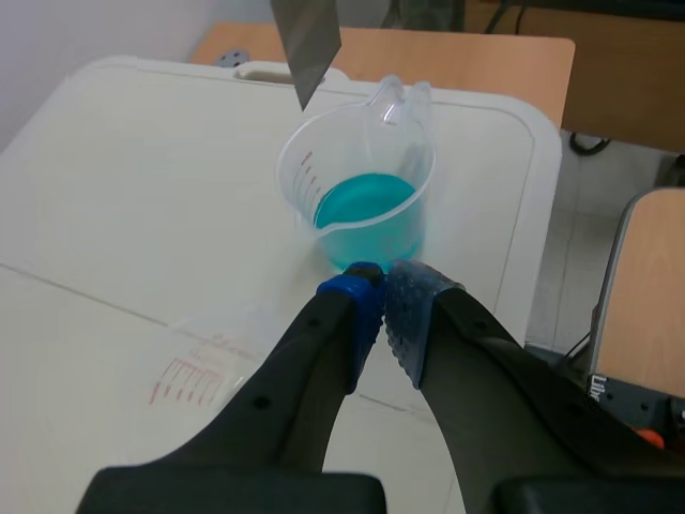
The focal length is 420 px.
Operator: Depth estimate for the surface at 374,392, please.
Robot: 0.269 m
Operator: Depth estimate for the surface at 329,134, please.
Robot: 0.282 m
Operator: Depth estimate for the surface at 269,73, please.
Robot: 0.451 m
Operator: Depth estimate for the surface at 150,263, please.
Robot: 0.355 m
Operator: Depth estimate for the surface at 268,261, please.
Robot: 0.333 m
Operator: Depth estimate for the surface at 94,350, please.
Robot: 0.326 m
